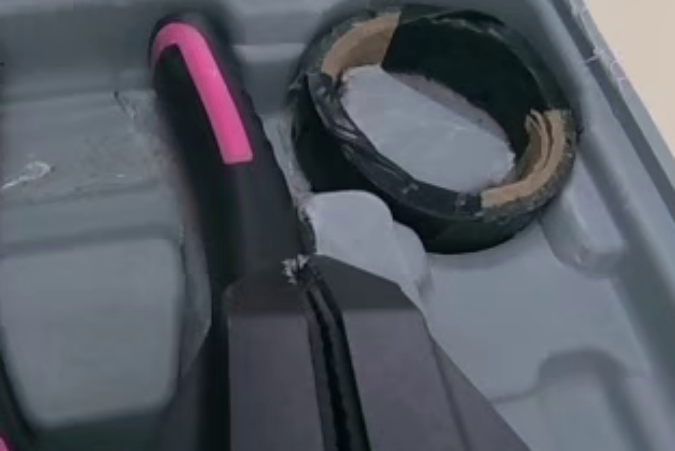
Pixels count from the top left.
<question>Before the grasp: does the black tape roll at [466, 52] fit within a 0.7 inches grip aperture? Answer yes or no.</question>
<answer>No</answer>
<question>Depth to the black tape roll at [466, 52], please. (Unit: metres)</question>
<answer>Roughly 0.143 metres</answer>
